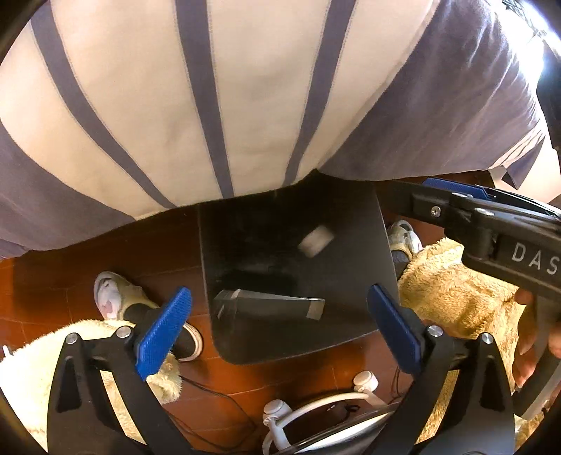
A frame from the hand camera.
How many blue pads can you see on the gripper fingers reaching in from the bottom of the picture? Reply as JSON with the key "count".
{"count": 2}
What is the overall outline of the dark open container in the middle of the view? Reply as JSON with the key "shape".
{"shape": "rectangle with rounded corners"}
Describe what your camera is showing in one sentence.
A gripper is held over a dark container with a thin, pale object in it, on a reddish-brown tiled floor, with striped fabric above and shoes and yellow cloth at the sides.
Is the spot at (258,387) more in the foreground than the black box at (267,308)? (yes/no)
no
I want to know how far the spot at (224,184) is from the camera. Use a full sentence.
The spot at (224,184) appears at a camera distance of 14.9 cm.
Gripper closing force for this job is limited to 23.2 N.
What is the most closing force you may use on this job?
23.2 N
